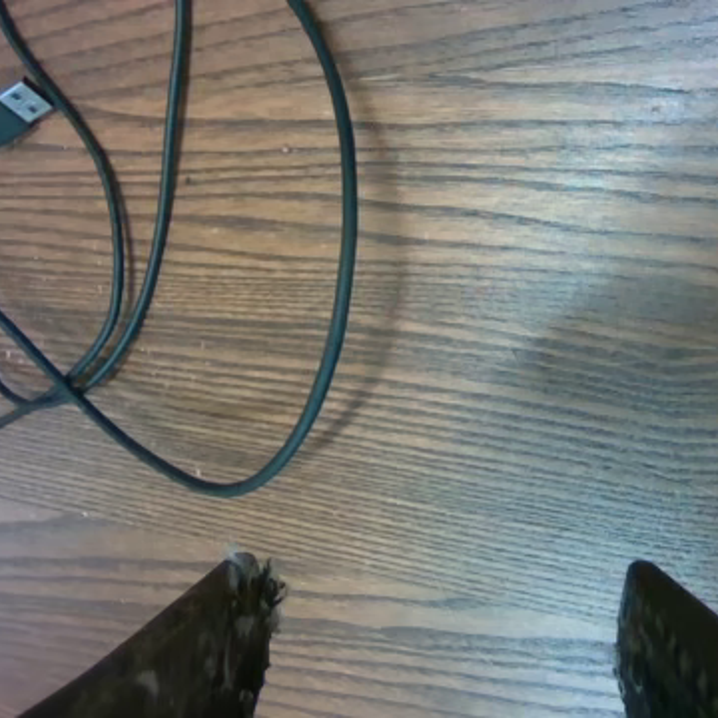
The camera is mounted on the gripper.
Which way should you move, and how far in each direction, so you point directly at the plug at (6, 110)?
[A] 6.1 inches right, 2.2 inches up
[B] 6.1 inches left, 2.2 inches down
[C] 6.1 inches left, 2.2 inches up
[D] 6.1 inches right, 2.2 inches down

C

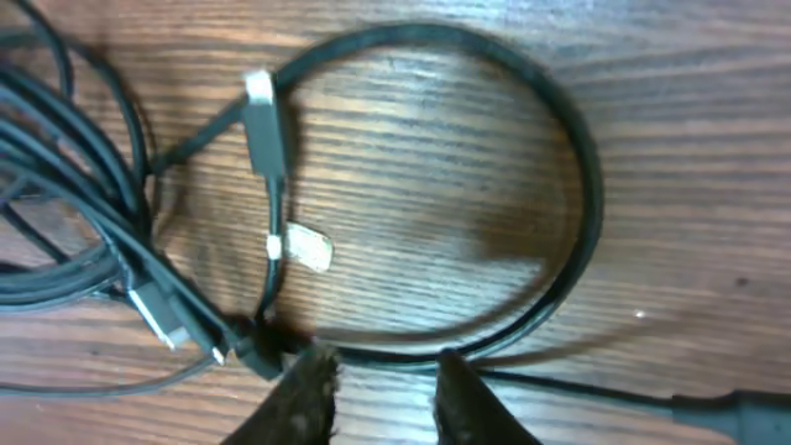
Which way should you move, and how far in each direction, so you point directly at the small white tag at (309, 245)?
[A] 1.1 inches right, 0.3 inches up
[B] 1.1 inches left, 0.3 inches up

B

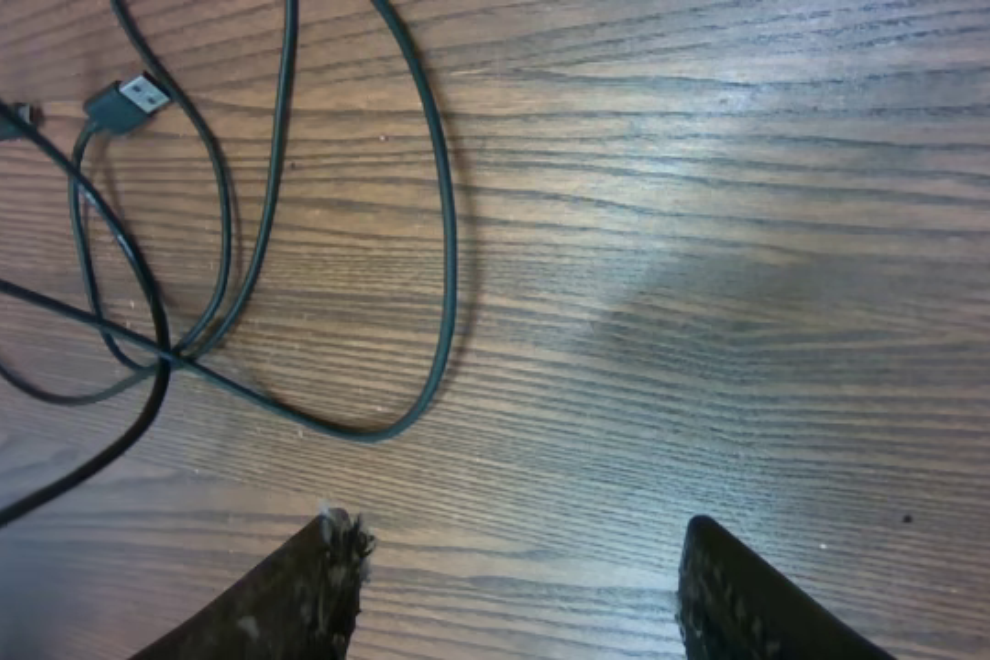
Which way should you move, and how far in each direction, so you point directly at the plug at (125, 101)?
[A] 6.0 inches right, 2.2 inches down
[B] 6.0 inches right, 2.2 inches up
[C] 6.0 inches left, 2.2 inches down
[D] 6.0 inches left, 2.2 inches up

D

